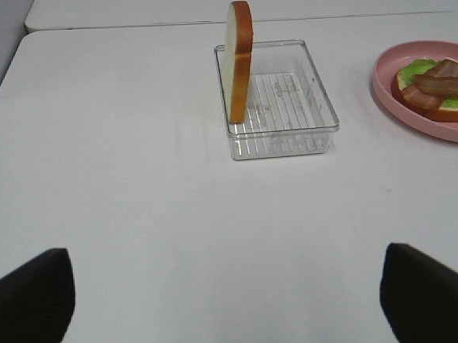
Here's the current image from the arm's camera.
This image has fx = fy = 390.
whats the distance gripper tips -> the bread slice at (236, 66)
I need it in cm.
~37.5 centimeters

